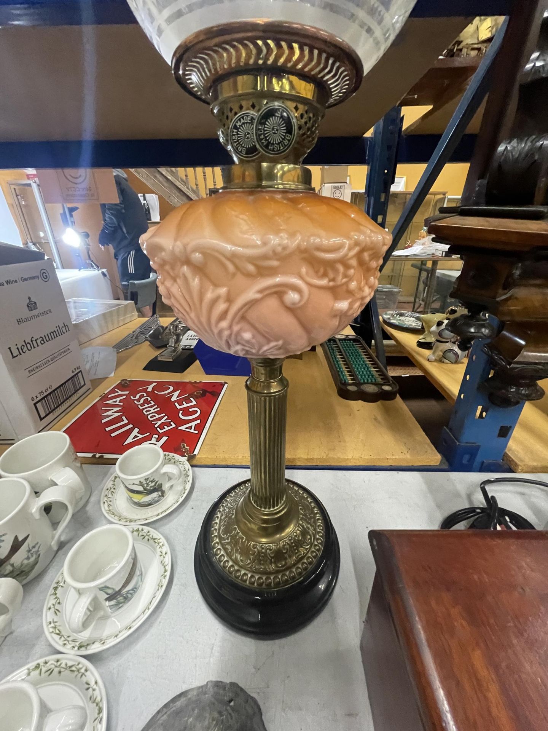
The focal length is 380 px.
How far would I have to move to get from the white ceramic mug at 102,574 to the white saucer at 123,618 in a straight line?
about 0.040 metres
How long is the white ceramic mug at 102,574 in actual size?
about 0.087 metres
What size is the white saucer at 123,618 along its longest edge?
about 0.114 metres
